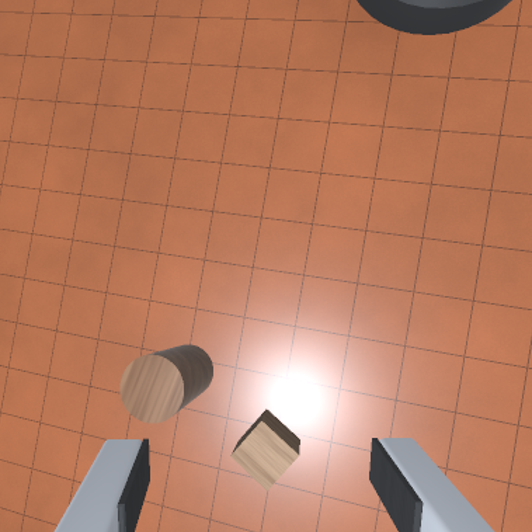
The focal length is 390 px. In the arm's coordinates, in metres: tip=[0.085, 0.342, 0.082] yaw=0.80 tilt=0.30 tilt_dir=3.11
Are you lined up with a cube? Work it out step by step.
Cube: at (267, 449)
Where the gripper would land: (276, 406)
Offset right in the picture ≈ -0.002 m
Offset up in the picture ≈ -0.013 m
Picture right, in the arm's axes = (cos(yaw), sin(yaw)) = (cos(0.80), sin(0.80)) = (0.697, 0.717)
Picture up, in the arm's axes = (-sin(yaw), cos(yaw)) = (-0.717, 0.697)
Move = offset right × picture right + offset up × picture up = -0.002 × (0.697, 0.717) + (-0.013) × (-0.717, 0.697) = (0.008, -0.010) m
Goal = tip + move = (0.085, 0.342) + (0.008, -0.010) = (0.093, 0.332) m
Distance to move = √(0.008² + (-0.010)²) = 0.013 m
Lined up (within 0.02 m)? 0.013 < 0.02, so yes
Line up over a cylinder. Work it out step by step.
Cylinder: at (164, 382)
Where the gripper would land: (276, 406)
Offset right in the picture ≈ -0.041 m
Offset up in the picture ≈ 0.019 m
Picture right, in the arm's axes = (cos(yaw), sin(yaw)) = (cos(0.80), sin(0.80)) = (0.697, 0.717)
Picture up, in the arm's axes = (-sin(yaw), cos(yaw)) = (-0.717, 0.697)
Move = offset right × picture right + offset up × picture up = -0.041 × (0.697, 0.717) + 0.019 × (-0.717, 0.697) = (-0.042, -0.016) m
Goal = tip + move = (0.085, 0.342) + (-0.042, -0.016) = (0.043, 0.326) m
Distance to move = √((-0.042)² + (-0.016)²) = 0.045 m
Lined up before the move (within 0.02 m)? 0.045 ≥ 0.02, so no
